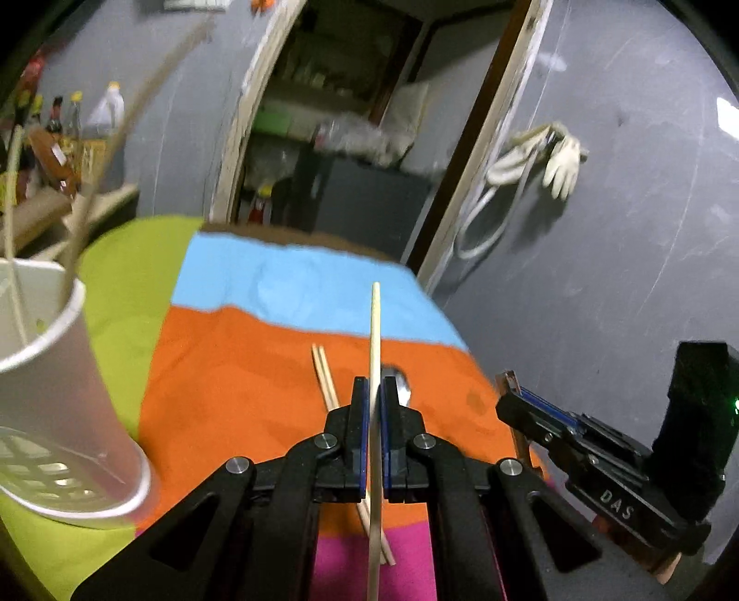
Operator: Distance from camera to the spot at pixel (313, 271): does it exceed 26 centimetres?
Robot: Yes
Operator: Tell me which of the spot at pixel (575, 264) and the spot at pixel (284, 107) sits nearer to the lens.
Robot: spot at pixel (575, 264)
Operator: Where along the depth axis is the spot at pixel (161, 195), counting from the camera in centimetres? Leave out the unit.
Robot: 50.1
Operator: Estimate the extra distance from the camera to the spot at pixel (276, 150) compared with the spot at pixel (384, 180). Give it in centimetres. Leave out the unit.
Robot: 45.5
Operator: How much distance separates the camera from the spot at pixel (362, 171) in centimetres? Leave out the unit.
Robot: 102.6
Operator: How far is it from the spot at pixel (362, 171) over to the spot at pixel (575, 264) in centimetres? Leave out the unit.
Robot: 83.7
